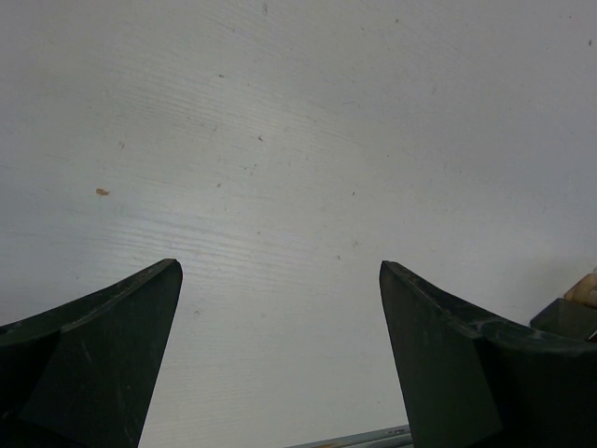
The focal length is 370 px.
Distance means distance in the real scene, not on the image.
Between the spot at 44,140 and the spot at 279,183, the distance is 145 millimeters.
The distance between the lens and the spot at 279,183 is 269 millimeters.
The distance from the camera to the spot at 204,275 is 259 millimeters.
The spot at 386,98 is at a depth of 296 millimeters.
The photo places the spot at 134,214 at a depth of 227 millimeters.
